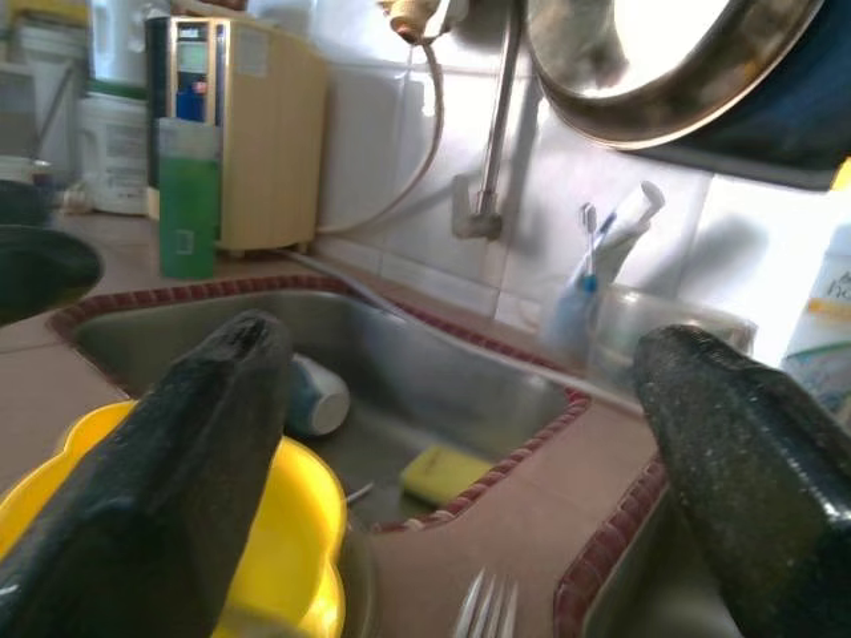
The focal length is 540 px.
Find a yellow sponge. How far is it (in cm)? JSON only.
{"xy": [442, 472], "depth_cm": 55.4}
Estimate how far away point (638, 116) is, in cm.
46.4
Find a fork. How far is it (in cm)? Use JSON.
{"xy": [488, 608], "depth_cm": 23.4}
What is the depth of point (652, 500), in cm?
34.9
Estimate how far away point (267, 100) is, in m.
0.66
